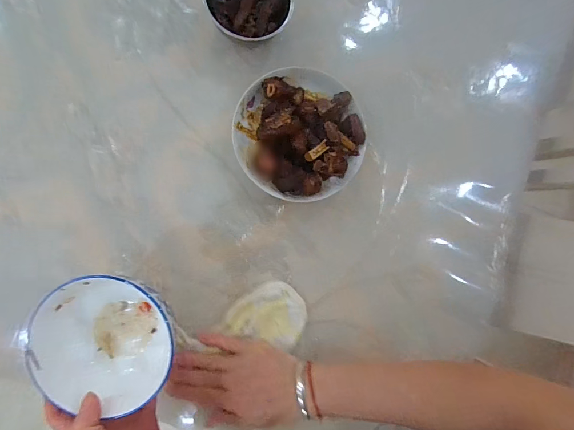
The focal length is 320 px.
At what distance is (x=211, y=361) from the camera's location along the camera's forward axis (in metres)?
0.385

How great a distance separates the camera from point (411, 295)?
0.442m

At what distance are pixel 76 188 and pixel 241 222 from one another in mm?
201

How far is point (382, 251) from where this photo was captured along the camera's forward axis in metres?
0.442

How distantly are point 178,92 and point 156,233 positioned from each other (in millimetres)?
180

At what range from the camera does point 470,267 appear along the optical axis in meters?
0.458

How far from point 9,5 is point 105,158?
208 mm

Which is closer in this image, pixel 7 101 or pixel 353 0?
pixel 7 101

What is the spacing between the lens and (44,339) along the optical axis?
0.288 metres

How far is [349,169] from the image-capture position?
0.413 meters

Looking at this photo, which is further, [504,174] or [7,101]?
[504,174]

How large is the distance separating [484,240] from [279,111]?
344 mm

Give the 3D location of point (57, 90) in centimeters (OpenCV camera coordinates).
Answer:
(-27.6, -15.0, 38.4)

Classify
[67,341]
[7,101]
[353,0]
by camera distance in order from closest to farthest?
[67,341], [7,101], [353,0]

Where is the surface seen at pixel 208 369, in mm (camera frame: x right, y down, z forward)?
(-93, 184, 382)

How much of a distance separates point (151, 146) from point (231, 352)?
27.2 cm

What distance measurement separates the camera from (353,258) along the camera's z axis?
43.7 cm

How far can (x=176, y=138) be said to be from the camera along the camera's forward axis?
40.2 cm

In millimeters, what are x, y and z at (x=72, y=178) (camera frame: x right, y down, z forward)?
(-260, -45, 386)

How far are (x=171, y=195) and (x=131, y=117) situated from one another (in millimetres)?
108

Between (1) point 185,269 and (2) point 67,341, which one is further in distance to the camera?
(1) point 185,269

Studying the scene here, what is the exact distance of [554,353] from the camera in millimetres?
435

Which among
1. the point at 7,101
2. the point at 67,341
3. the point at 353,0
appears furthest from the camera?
the point at 353,0
